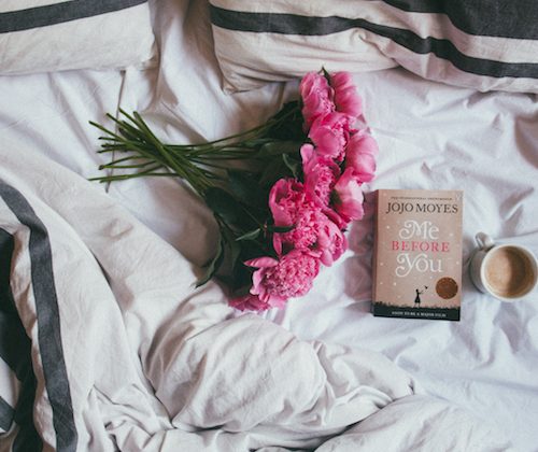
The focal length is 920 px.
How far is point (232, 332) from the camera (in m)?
1.39
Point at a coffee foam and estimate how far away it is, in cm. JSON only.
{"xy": [509, 272], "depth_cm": 144.4}
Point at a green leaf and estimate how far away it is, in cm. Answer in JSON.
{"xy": [212, 264], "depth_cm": 139.0}
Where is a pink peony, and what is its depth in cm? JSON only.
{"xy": [283, 277], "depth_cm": 131.5}
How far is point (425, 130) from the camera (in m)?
1.48
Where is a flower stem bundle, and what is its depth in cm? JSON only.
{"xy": [267, 187], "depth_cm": 136.9}
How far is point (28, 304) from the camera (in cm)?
135.3
